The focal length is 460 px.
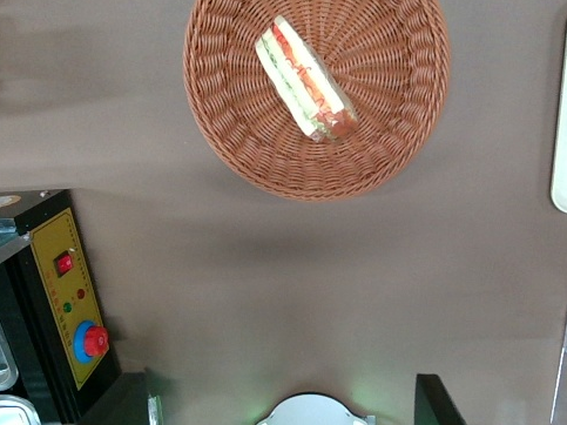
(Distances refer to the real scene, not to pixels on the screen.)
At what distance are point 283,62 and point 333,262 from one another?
285 millimetres

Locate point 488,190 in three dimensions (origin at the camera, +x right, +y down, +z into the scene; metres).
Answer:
(0.273, -0.029, 0.586)

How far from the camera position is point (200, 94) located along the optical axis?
53.5 cm

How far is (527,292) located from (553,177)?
17.4 cm

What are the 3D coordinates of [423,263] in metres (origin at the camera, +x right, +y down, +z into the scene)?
(0.198, 0.073, 0.630)

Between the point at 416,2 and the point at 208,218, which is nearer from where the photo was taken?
the point at 416,2

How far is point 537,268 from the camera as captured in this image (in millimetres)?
615

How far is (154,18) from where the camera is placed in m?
0.56

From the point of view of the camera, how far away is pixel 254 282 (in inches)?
26.26

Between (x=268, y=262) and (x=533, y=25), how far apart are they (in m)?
0.45

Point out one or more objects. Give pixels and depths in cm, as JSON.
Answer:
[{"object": "sandwich", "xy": [305, 78], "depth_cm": 46.8}, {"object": "basket", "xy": [385, 135], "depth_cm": 55.7}]

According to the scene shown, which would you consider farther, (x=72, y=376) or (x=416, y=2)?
(x=72, y=376)

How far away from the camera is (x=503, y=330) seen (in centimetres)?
65.4

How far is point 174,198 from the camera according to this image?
63.5 cm

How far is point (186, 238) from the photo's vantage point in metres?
0.65

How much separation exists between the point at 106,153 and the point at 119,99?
0.245 feet

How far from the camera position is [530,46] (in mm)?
524

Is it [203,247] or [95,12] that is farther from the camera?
[203,247]
